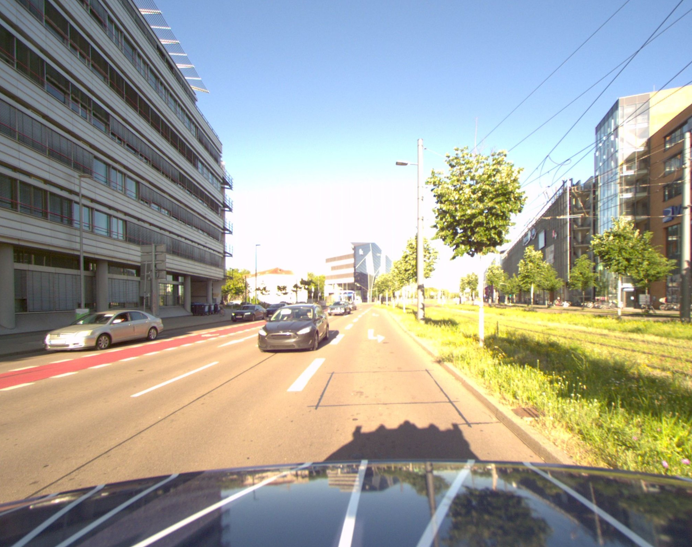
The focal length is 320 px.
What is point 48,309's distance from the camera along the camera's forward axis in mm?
18099

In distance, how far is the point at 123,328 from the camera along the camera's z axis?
13.2 meters

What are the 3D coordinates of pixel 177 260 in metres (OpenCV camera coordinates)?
(-15.28, -1.03, 30.09)

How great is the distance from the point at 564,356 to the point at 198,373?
9.65 metres

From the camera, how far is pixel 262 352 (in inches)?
364

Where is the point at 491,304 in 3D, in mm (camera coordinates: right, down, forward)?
(20829, 4428, 43262)

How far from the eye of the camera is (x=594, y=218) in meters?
54.7

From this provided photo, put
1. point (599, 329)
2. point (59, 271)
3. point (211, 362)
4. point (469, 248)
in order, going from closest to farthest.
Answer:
point (469, 248)
point (211, 362)
point (599, 329)
point (59, 271)

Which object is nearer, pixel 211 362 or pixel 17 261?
pixel 211 362

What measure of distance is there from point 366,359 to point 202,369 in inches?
171

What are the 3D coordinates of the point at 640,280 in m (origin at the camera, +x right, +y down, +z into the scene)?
(29.84, 0.76, 30.03)

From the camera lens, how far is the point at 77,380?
7702 millimetres

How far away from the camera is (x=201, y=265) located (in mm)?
35165

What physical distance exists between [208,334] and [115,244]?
10328 mm

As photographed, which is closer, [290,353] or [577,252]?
[290,353]

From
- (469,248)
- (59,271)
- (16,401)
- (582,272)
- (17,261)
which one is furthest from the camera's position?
(582,272)

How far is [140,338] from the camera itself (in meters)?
14.1

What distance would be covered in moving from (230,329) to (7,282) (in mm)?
9959

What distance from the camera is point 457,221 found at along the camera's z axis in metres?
7.92

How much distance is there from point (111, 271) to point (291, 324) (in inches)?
784

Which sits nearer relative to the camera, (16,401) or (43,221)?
(16,401)

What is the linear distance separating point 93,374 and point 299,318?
19.5 feet

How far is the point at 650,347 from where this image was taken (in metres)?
10.2
